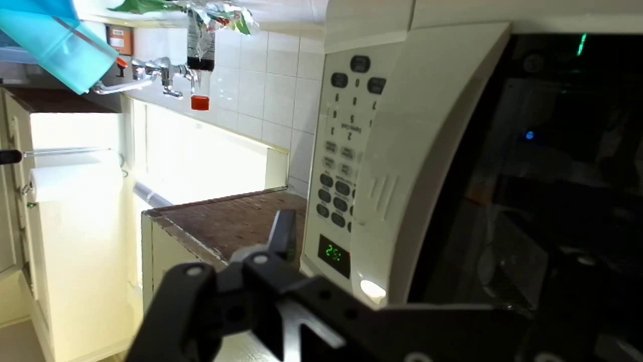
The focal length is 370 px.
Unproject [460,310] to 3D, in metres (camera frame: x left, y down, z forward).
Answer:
(-0.035, 0.033, 0.095)

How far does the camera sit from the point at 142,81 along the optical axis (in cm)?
107.5

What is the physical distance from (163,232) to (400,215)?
1.637 ft

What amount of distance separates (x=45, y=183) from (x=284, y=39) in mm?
1126

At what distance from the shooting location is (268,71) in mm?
846

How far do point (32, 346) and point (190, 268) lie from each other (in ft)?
8.495

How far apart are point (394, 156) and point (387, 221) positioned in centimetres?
3.5

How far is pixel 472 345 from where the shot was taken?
0.083m

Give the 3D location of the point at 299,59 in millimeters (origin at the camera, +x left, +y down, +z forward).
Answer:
(53, -257, 769)

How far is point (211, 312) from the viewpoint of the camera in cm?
10.6

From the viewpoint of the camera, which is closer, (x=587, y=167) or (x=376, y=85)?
(x=587, y=167)

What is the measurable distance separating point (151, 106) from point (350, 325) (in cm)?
158.2

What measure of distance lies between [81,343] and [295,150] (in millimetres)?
1592

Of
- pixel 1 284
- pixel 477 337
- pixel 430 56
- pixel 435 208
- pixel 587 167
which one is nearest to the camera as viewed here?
pixel 477 337

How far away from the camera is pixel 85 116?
1466mm

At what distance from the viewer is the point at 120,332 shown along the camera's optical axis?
1.819 m

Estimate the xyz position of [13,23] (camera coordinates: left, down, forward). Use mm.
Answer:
(404, -206, 481)

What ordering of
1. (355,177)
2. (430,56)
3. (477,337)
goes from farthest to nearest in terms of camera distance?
(355,177) > (430,56) > (477,337)

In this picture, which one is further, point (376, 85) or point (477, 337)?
point (376, 85)

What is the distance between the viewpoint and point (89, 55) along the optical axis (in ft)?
1.768

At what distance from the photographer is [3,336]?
80.10 inches

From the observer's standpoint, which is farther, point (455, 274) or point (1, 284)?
point (1, 284)

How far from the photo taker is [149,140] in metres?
1.522
